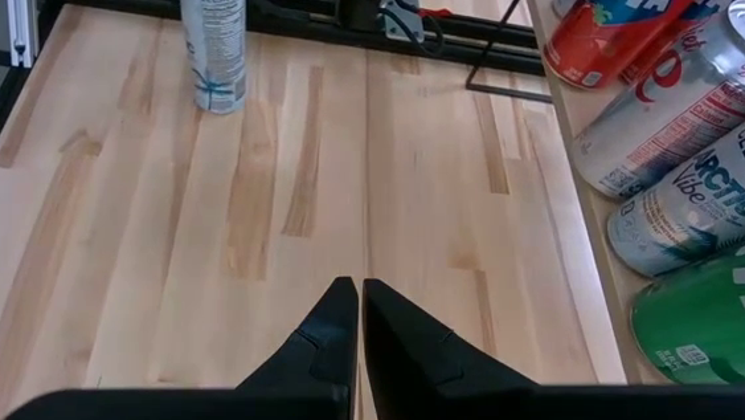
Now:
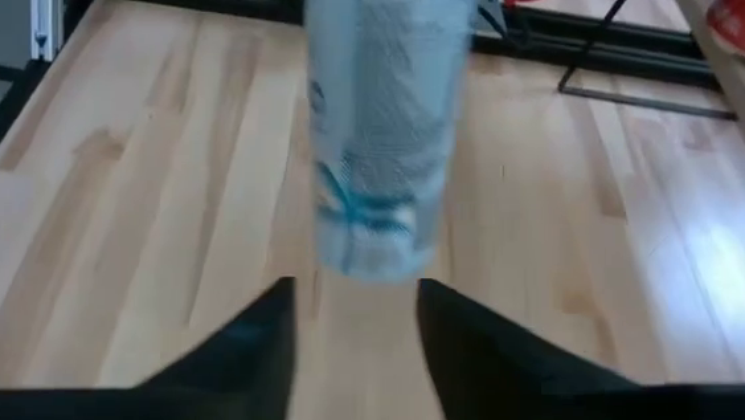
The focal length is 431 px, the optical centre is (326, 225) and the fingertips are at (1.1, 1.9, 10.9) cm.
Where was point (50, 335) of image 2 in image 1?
[57, 299]
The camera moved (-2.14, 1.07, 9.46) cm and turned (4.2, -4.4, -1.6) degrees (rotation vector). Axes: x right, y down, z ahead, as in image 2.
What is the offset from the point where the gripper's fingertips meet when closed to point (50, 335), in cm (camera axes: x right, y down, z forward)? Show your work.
Match in image 1: (57, 299)
Lens distortion: small
Corrected for the turn = (57, 299) rotated by (-4.2, 4.4, 1.6) degrees = (95, 321)
Shift in x = 95 - 50 = 45 px
Pixels from centre = 95 - 326 = -231 px
Depth = (focal length * move right - pixels from centre * move ahead) / shift = (431 * (-2.14) - (-231) * 9.46) / 45 = (-922.34 - (-2185.26)) / 45 = 1262.92 / 45 = 28.1 cm
Right of the camera ~ -18.2 cm
Down from the camera ~ 7.3 cm
Offset = (right, down, depth) - fingertips = (-18.2, 7.3, 28.1) - (1.1, 1.9, 10.9) = (-19.3, 5.4, 17.2) cm
Would closing now pinch that exact spot? no
